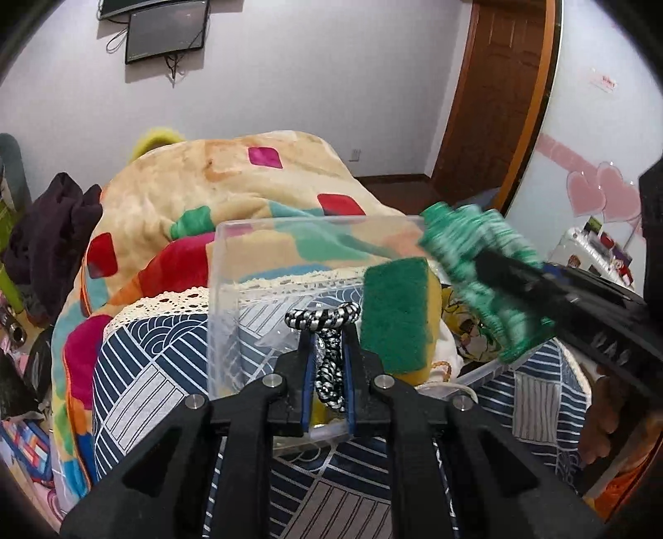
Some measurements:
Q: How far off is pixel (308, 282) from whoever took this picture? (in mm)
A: 256 mm
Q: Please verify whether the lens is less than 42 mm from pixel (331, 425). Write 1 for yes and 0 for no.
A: 0
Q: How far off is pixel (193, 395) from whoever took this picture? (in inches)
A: 2.6 in
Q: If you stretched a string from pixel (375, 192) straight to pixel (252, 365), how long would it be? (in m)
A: 1.864 m
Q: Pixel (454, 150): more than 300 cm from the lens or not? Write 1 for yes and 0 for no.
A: 0
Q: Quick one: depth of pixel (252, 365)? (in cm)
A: 17.6 cm
